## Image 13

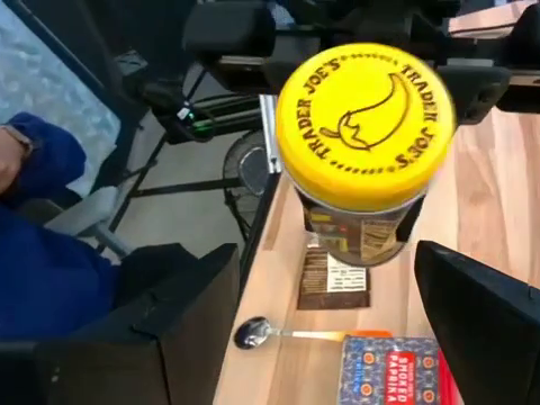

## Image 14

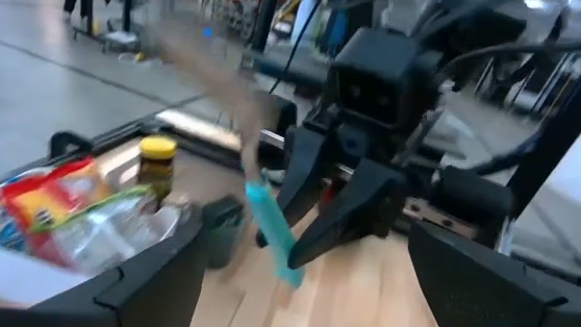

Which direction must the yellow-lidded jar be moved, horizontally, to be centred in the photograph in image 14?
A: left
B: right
B

